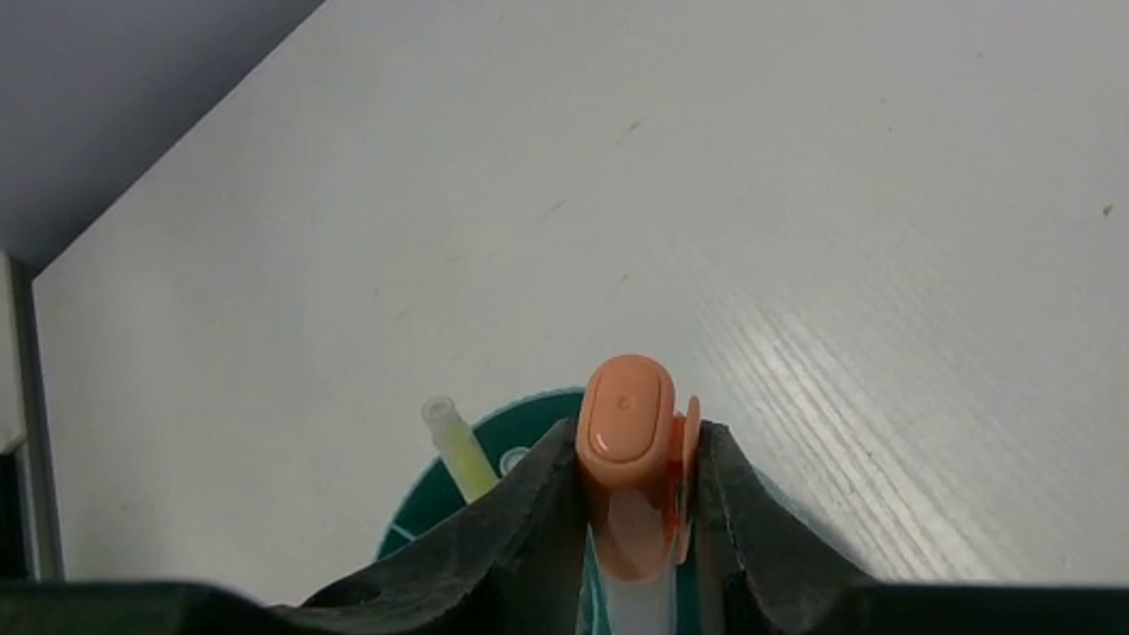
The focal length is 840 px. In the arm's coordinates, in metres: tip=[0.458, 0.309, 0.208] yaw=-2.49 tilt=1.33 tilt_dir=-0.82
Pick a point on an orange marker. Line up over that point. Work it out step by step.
Orange marker: at (638, 447)
Spot straight below the gripper: (640, 441)
Error right in the image ≈ 0.007 m
Error up in the image ≈ -0.006 m
Image right, in the arm's axes = (cos(yaw), sin(yaw)) = (cos(-2.49), sin(-2.49)) = (-0.795, -0.606)
Image up, in the arm's axes = (-sin(yaw), cos(yaw)) = (0.606, -0.795)
Move = error right × image right + error up × image up = 0.007 × (-0.795, -0.606) + (-0.006) × (0.606, -0.795) = (-0.009, 0.001) m
Target = tip + move = (0.458, 0.309) + (-0.009, 0.001) = (0.449, 0.310) m
Length of the move = √((-0.009)² + 0.001²) = 0.009 m
Lined up already (within 0.02 m)? 0.009 < 0.02, so yes
